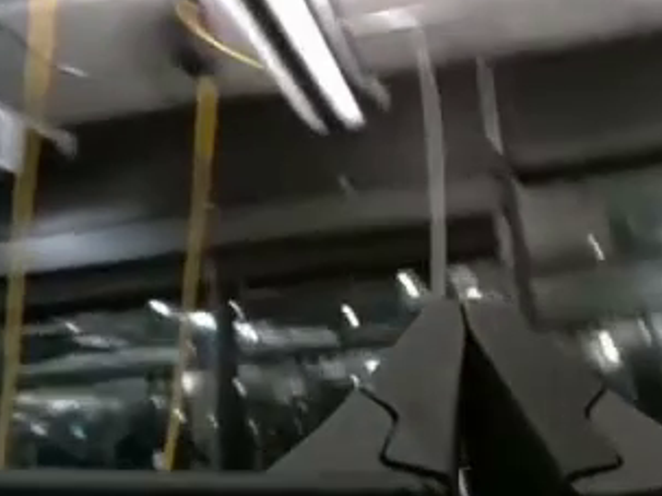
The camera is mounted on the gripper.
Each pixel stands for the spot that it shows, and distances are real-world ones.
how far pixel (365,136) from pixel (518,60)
0.7 m.

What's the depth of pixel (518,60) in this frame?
3.0 m.

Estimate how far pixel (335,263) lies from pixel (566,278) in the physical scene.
1.0 m.

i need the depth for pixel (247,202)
3.2 m.

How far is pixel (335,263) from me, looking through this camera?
3.1 m.

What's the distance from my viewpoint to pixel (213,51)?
2.9 m.

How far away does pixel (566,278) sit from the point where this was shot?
2.9 m.

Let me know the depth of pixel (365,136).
3.1 m.

